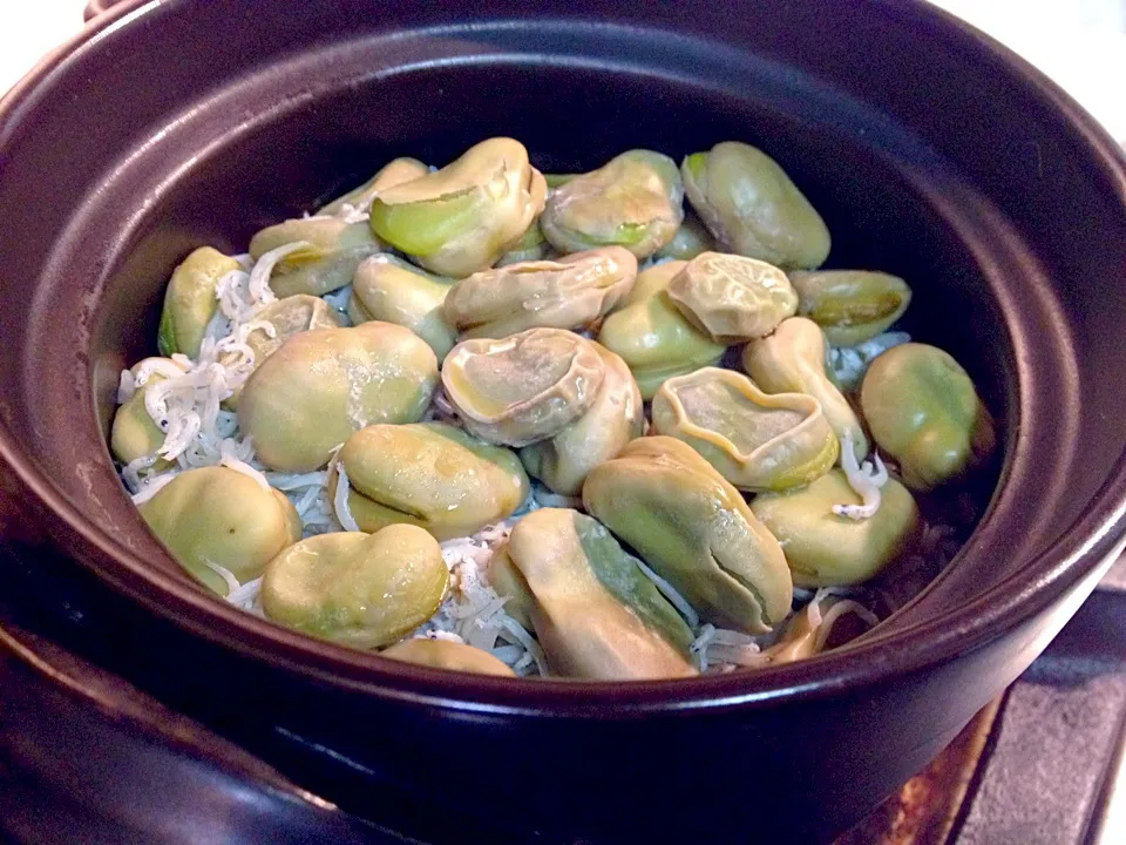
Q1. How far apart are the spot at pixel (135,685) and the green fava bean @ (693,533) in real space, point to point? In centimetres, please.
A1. 6.2

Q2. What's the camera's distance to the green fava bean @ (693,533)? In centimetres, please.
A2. 17.1

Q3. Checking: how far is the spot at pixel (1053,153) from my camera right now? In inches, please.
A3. 7.7

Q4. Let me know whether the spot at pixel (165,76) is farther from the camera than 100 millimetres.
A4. Yes

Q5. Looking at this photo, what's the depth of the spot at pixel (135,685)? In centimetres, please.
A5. 14.1

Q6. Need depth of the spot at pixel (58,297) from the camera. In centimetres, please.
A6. 18.7

